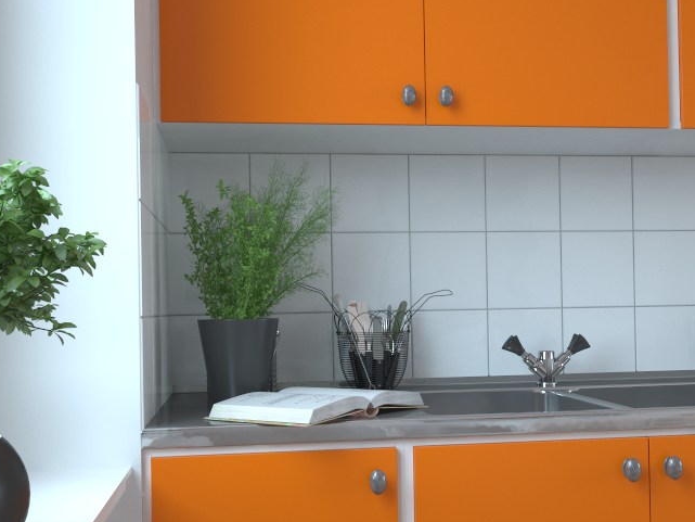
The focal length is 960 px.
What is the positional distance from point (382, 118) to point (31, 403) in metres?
0.85

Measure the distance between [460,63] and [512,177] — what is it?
1.48 ft

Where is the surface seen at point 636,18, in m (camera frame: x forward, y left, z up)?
(1.99, -0.60, 0.50)

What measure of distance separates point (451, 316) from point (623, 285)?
440 millimetres

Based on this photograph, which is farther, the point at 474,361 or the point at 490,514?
the point at 474,361

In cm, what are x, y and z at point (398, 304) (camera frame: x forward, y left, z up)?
(227, -12, -10)

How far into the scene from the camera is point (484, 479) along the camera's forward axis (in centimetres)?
159

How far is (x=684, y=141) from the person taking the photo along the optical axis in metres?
2.16

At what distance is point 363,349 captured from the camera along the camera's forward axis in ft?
6.79

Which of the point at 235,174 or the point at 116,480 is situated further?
the point at 235,174

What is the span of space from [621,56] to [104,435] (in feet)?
4.15

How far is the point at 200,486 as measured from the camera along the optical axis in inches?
60.6

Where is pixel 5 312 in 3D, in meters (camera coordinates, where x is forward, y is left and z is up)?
(0.93, 0.32, -0.05)

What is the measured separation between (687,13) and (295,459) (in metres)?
1.24

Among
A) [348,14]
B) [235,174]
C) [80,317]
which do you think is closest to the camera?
[80,317]

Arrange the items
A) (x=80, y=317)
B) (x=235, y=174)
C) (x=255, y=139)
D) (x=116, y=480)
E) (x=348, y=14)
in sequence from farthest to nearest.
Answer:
(x=235, y=174) > (x=255, y=139) > (x=348, y=14) > (x=80, y=317) > (x=116, y=480)

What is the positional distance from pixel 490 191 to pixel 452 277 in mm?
227

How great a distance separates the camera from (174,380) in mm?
2203

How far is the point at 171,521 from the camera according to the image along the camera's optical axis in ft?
5.02

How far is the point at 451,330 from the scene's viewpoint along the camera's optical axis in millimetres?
2279

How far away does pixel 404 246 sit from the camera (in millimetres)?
2277

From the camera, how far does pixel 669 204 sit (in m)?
2.36

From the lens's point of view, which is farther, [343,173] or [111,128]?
[343,173]
